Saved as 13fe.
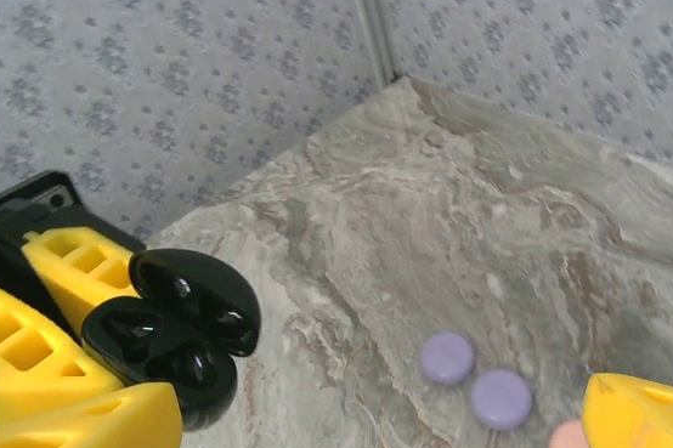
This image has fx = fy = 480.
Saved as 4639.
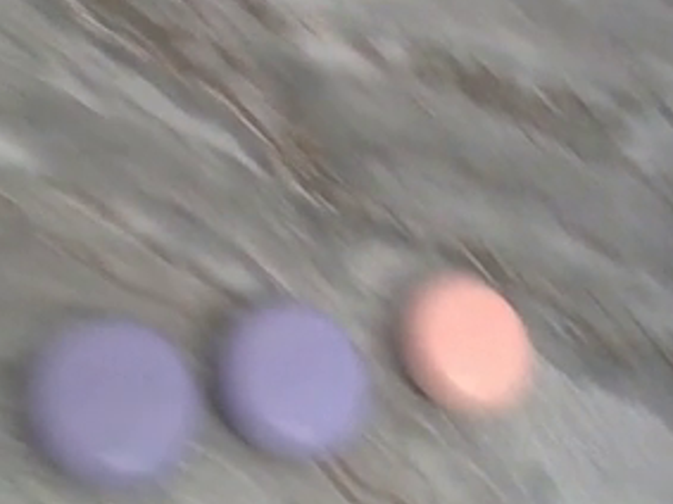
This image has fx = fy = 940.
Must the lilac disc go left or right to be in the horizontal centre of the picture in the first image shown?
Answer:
left
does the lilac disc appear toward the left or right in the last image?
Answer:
left
